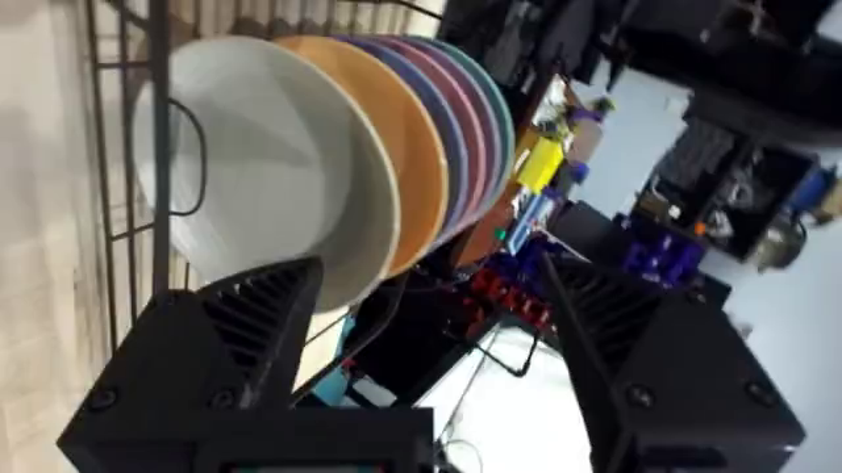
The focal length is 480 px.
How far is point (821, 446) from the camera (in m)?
3.596
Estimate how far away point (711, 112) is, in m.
3.295
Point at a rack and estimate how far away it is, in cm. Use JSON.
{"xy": [136, 30], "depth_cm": 27.0}
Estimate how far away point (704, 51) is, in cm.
324.4
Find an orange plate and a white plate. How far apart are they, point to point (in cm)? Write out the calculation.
Orange plate: pixel (372, 84), depth ≈ 30.4 cm
White plate: pixel (303, 201), depth ≈ 31.4 cm
Difference in the image plane ≈ 8.7 cm
Depth difference = 31.4 − 30.4 = 1.0 cm
Straight-line distance = √(difference in the image plane² + depth difference²) = √(8.7² + 1.0²) = 8.8 cm
